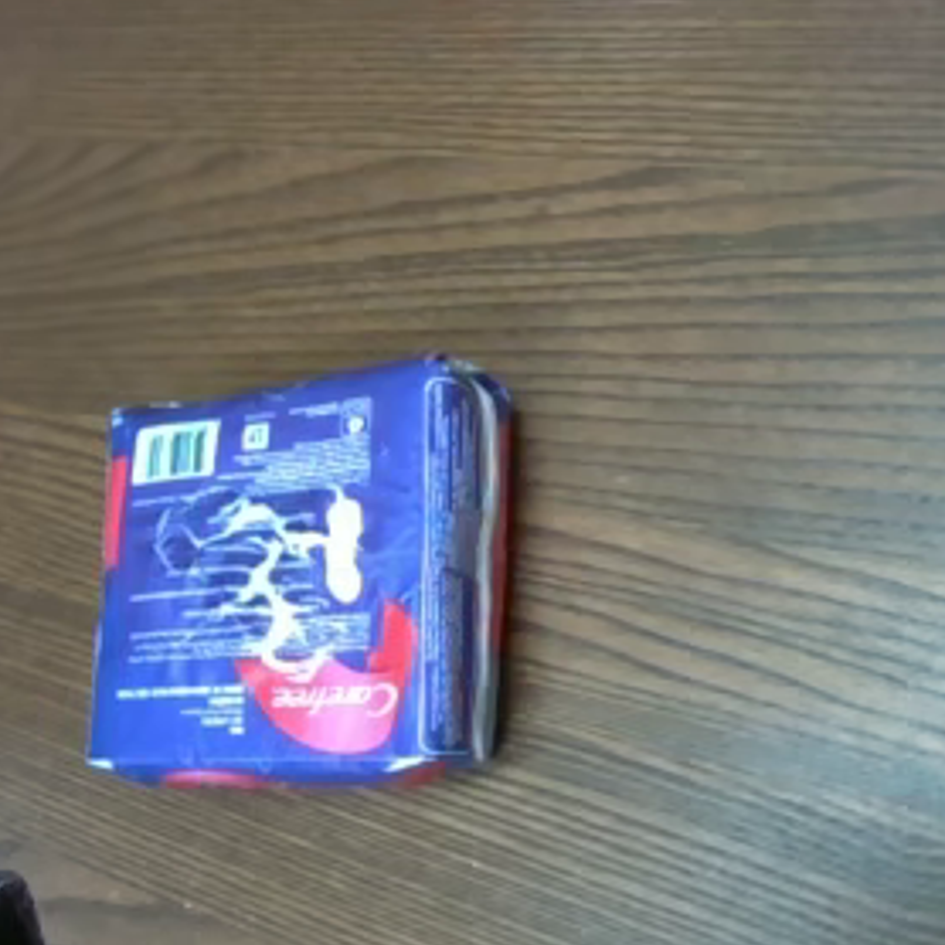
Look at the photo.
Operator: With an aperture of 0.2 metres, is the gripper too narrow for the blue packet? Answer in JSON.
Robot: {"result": false}
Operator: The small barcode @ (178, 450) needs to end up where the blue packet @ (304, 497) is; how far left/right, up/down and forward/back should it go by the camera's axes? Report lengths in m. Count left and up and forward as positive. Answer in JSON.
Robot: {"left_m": -0.045, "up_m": -0.016, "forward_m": -0.023}
